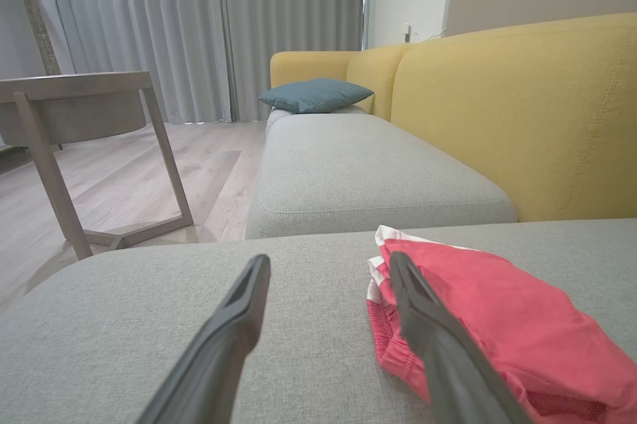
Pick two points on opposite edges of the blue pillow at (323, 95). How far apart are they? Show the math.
Real size ≈ 65.6 cm
Opposite edges: (258, 97), (373, 94)
Size in pixels = √((373 − 258)² + (97 − 94)²) = 115 px
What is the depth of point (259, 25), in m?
3.074
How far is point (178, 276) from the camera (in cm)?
33.6
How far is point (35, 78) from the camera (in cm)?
63.9
